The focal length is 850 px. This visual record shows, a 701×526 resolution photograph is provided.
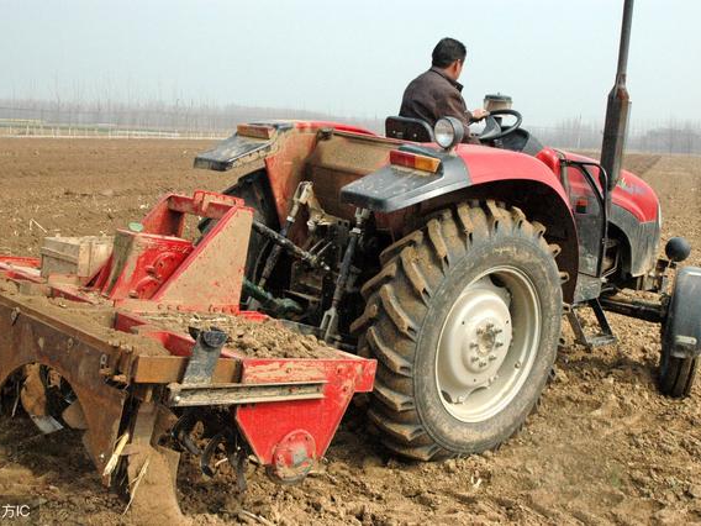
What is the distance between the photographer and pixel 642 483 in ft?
13.0

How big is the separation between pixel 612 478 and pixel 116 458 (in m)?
2.36

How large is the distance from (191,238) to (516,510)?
677 cm

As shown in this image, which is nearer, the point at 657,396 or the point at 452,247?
the point at 452,247

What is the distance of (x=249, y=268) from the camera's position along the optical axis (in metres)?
4.83

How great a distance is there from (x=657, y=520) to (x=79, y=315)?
255 cm

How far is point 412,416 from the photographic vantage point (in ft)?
12.0

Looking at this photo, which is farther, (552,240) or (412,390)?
(552,240)

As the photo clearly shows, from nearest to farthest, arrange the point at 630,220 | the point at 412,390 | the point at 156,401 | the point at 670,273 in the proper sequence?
the point at 156,401
the point at 412,390
the point at 630,220
the point at 670,273

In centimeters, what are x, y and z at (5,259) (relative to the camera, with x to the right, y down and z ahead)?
(-182, -2, 449)

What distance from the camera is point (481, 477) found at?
12.7 ft

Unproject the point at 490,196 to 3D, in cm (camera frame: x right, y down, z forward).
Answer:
(72, -34, 437)

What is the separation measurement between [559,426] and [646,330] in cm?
276

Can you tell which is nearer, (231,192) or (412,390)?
(412,390)

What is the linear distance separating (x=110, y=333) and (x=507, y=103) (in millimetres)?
3533

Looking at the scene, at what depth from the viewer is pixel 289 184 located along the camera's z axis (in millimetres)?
4760

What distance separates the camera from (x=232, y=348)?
10.5ft

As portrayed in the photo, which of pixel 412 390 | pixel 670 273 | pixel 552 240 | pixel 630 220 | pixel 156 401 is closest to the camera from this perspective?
pixel 156 401

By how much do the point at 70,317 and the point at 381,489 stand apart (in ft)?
4.86

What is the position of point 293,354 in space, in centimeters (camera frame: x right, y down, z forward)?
(-22, 35, 325)

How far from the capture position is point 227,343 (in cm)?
322

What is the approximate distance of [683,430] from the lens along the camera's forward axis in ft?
15.4

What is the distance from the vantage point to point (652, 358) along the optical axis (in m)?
5.95
